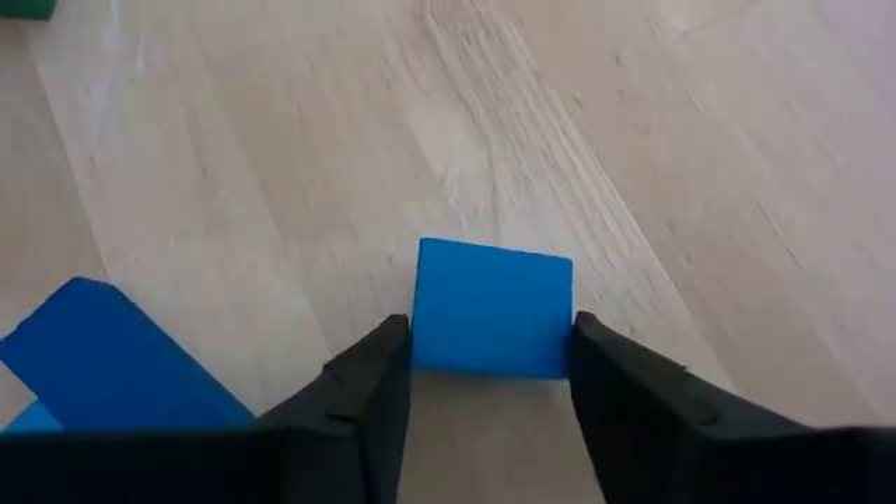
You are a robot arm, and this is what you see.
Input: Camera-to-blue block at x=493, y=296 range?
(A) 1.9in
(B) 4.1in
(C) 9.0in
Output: (B) 4.1in
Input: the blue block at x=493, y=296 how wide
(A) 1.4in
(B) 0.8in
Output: (A) 1.4in
